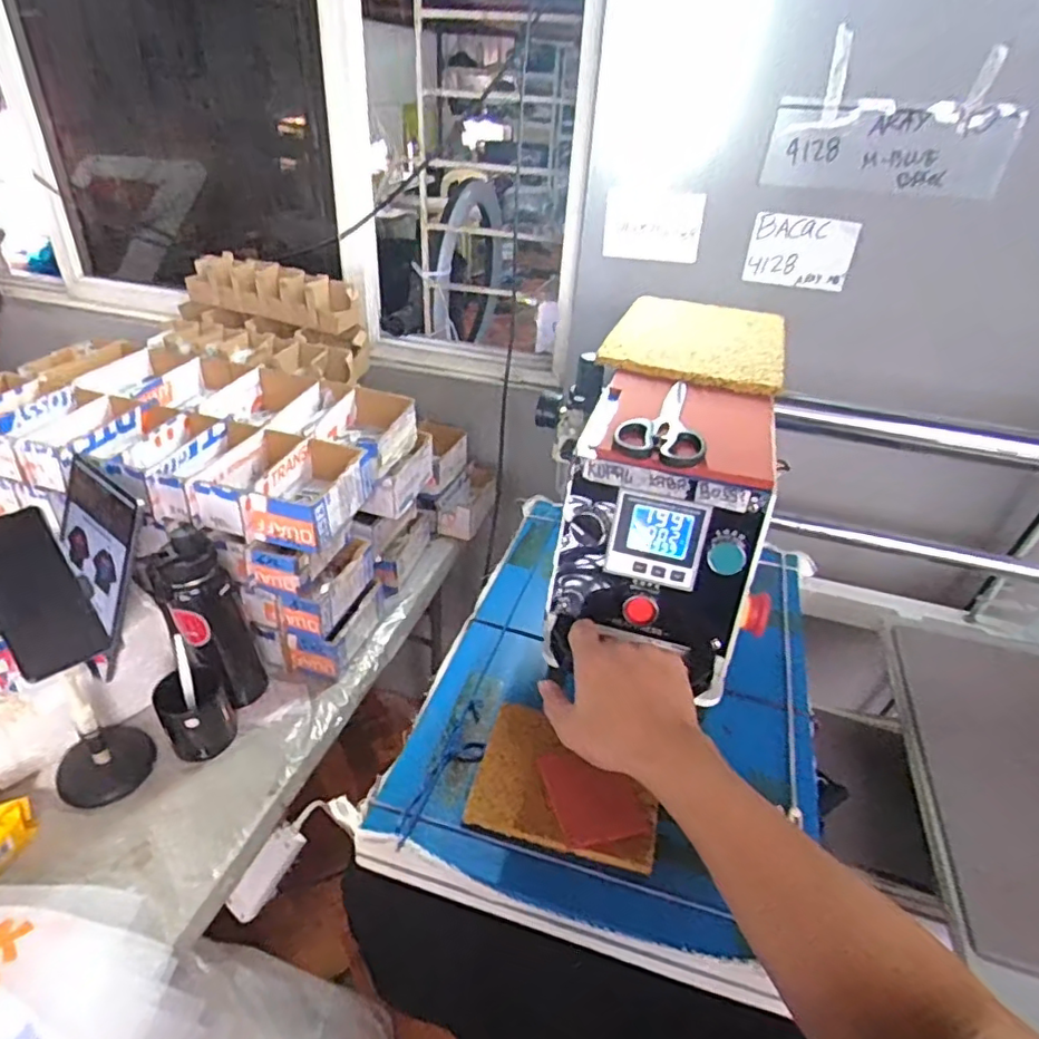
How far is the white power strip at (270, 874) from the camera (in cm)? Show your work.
Opposite edges: (296, 831), (235, 919)
Real span: about 14.1 cm
Span in the image = sqrt((296 - 235)^2 + (919 - 831)^2) = 107 px
Focal length: about 650 px
Distance = focal length * real span / span in the image = 650 * 14.1 / 107 = 85.7 cm
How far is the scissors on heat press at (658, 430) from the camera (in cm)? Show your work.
Opposite edges: (612, 442), (705, 443)
Real span: about 7.9 cm
Span in the image = sqrt((705 - 612)^2 + (443 - 442)^2) = 93 px
Distance = focal length * real span / span in the image = 650 * 7.9 / 93 = 55.2 cm
